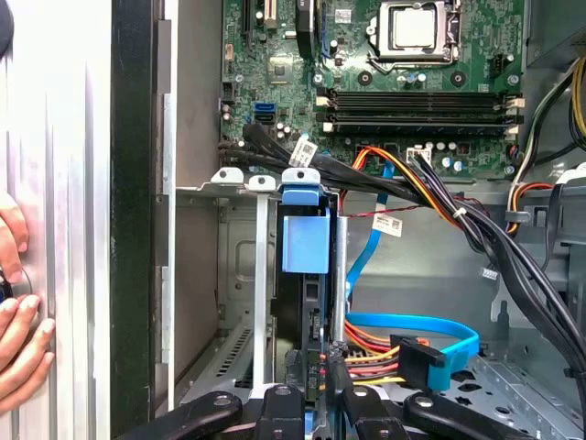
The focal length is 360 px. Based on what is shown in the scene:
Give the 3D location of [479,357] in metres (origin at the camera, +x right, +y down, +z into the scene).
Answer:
(0.147, 0.104, 0.283)

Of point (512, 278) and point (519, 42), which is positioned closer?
point (512, 278)

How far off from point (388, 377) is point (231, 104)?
24.0 centimetres

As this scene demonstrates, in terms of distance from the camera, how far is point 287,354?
6.72 inches

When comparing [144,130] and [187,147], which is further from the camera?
[187,147]

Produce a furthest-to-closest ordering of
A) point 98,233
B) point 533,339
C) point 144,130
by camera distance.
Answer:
1. point 98,233
2. point 533,339
3. point 144,130

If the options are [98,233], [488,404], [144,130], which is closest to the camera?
[144,130]

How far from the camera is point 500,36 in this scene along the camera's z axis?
0.949 ft

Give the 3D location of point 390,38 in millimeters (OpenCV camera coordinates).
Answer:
(80, -151, 291)

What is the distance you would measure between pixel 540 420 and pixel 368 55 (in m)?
0.277

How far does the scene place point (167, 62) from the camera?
157mm

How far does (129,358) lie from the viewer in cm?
15.8

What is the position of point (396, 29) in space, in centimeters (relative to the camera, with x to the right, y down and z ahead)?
(8.4, -15.8, 29.1)

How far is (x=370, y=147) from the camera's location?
0.272 metres

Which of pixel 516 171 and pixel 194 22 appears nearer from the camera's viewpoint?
pixel 194 22

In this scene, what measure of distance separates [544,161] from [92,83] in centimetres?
40.3

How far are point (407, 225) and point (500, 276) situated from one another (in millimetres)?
88

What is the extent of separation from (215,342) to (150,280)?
0.167 metres

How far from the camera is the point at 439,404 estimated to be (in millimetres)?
100

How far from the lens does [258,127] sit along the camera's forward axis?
0.833ft

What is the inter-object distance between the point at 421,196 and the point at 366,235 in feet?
0.249

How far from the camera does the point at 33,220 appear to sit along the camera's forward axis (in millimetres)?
345

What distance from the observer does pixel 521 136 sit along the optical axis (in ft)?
0.969
